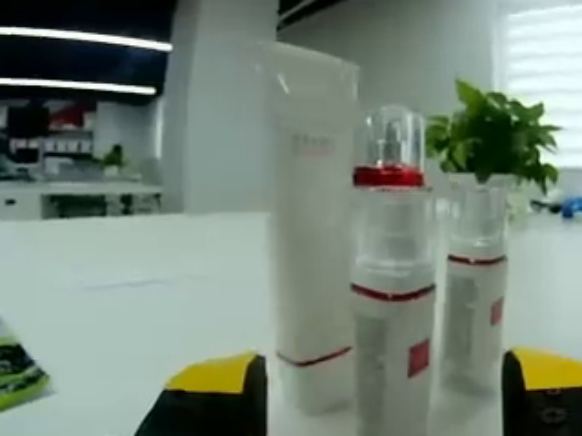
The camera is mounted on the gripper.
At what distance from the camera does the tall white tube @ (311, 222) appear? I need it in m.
Roughly 0.179m from the viewpoint.
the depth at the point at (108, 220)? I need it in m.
Depth: 0.881m.
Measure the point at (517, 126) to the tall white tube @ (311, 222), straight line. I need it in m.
Somewhere around 0.827m.
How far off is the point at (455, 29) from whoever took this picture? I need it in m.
I'd estimate 2.288m.
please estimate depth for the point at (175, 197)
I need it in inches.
It's 109.4in away.
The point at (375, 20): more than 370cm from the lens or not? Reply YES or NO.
NO
